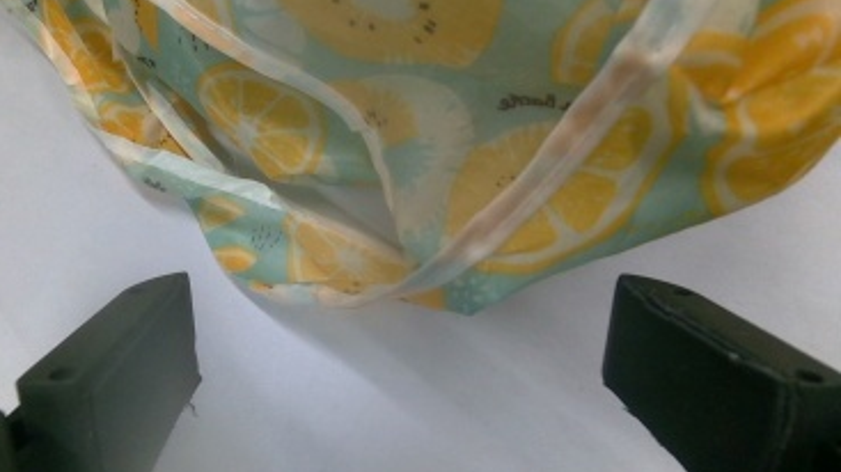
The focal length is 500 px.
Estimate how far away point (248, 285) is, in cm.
18.3
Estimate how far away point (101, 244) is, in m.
0.195
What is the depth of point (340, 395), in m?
0.176
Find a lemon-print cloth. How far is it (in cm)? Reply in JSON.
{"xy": [418, 145], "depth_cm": 11.7}
